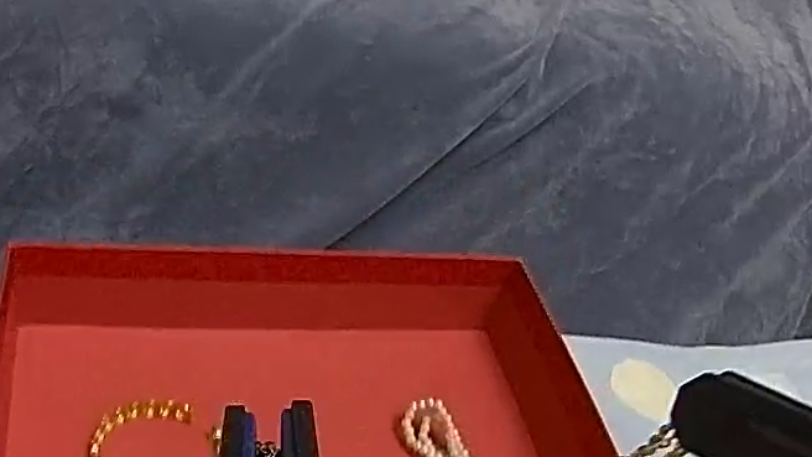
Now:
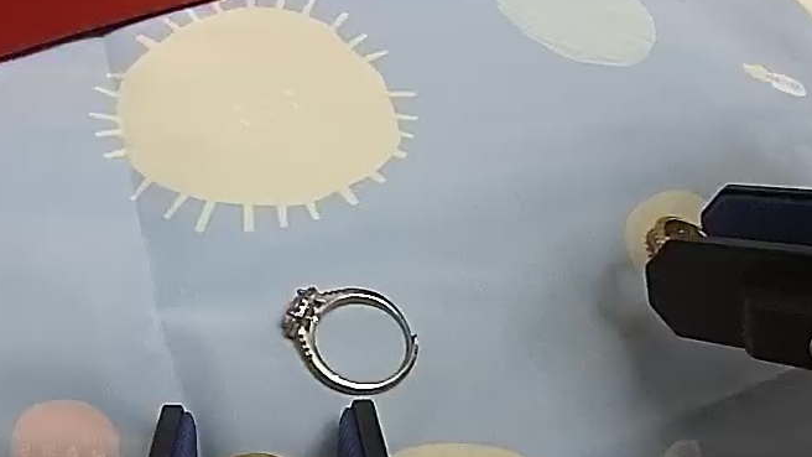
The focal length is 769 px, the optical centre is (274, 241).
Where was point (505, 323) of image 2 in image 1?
out of view
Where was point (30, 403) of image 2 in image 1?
out of view
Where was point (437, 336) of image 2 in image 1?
out of view
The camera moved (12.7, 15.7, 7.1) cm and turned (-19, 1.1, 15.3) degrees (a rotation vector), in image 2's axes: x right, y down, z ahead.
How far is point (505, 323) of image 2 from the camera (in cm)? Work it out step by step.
Same point in image 1: out of view, so can't triangulate
Depth ≈ 14.1 cm
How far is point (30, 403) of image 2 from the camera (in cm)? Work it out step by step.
Same point in image 1: out of view, so can't triangulate
Depth ≈ 12.9 cm
